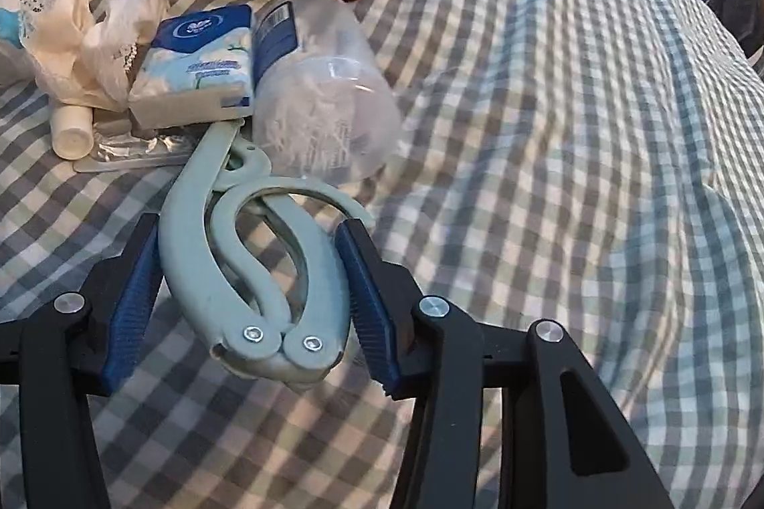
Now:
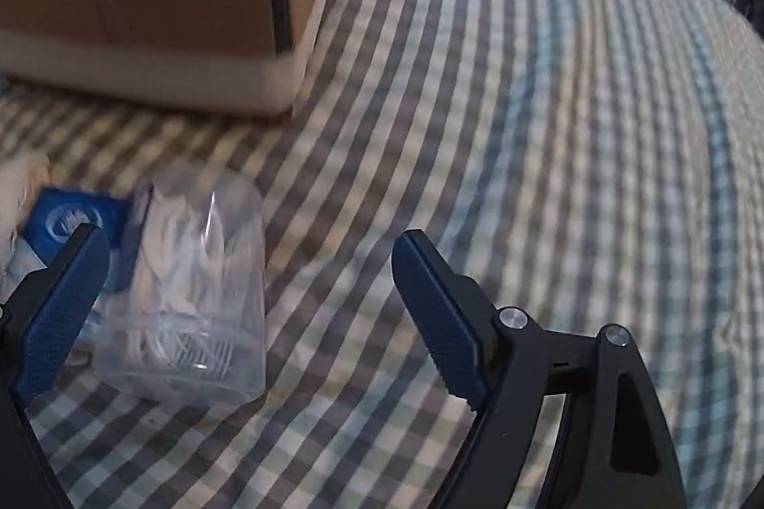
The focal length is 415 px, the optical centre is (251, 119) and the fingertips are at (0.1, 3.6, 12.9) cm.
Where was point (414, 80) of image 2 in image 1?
out of view
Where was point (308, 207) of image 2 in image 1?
[385, 49]
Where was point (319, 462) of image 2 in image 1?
[433, 234]
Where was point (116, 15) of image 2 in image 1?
out of view
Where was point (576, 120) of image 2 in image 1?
[567, 23]
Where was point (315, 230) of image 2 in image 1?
[393, 65]
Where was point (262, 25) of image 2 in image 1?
out of view
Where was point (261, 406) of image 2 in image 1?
[374, 194]
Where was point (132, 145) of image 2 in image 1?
[235, 1]
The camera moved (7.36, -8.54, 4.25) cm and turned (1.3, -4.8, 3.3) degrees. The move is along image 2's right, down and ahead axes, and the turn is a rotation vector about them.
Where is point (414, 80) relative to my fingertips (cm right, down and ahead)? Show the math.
Match in image 1: out of view, so can't triangulate
Depth by eye ≈ 22.8 cm
Right of the camera ≈ 9.5 cm
Down from the camera ≈ -2.2 cm
Offset = (right, down, depth) − fingertips = (9.5, -2.2, 22.8) − (0.1, 3.6, 12.9) = (9.4, -5.8, 9.9) cm
Would closing now pinch that exact spot? no
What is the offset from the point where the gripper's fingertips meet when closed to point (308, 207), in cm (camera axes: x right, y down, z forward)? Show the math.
Match in image 1: (385, 49)
Lens distortion: small
Without the rotation = (385, 49) rotated by (-1.3, 4.8, -3.3) degrees = (420, 48)
Disparity in y = 48 − 207 = -159 px
Pixels from centre = 48 − 119 = -71 px
Depth = (focal length × move down − pixels from centre × move ahead) / disparity = (415 × (-8.54) − (-71) × 4.25) / (-159) = (-3544.1 − (-301.75)) / (-159) = -3242.35 / (-159) = 20.4 cm
Right of the camera = (x − centre x) × depth / focal length = (308 − 251) × 20.4 / 415 = 2.8 cm
Down from the camera = (y − centre y) × depth / focal length = (207 − 119) × 20.4 / 415 = 4.3 cm
Offset = (right, down, depth) − fingertips = (2.8, 4.3, 20.4) − (0.1, 3.6, 12.9) = (2.7, 0.7, 7.5) cm
Would closing now pinch that exact spot? no
